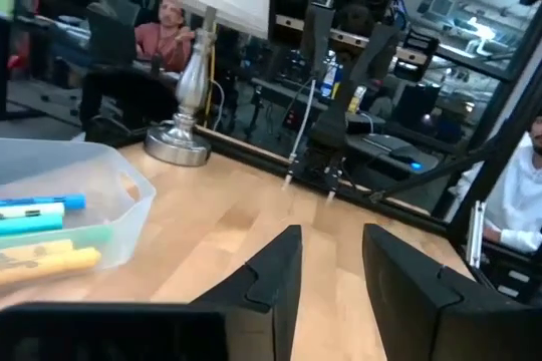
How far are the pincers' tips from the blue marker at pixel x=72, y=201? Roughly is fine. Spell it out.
Thirty-eight centimetres
